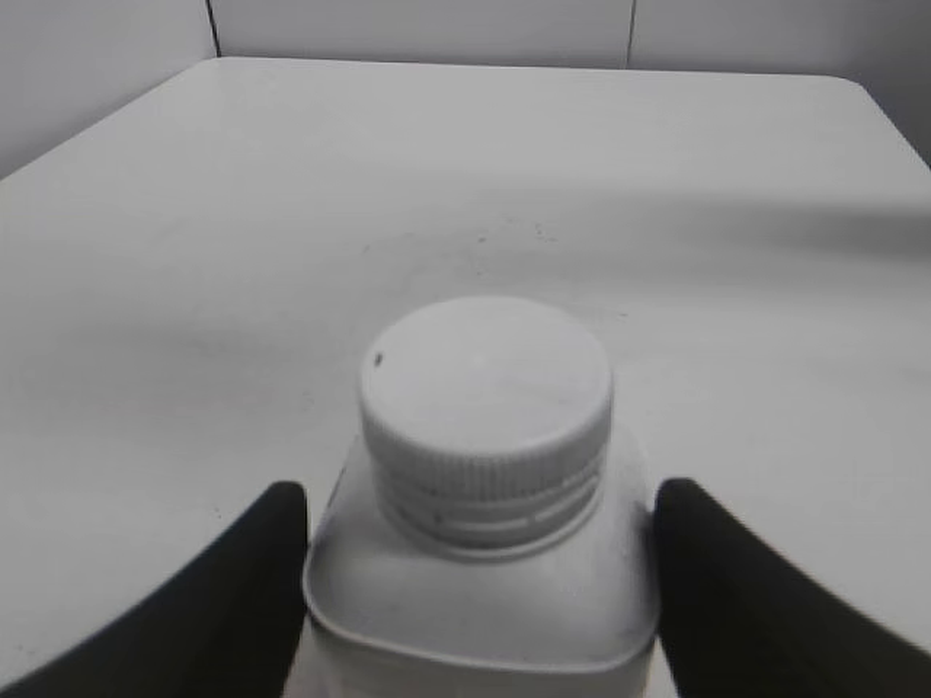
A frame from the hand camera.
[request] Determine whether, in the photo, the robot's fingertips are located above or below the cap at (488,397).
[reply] Below
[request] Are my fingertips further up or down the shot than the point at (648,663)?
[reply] Up
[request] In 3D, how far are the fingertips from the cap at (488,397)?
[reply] About 3.5 centimetres
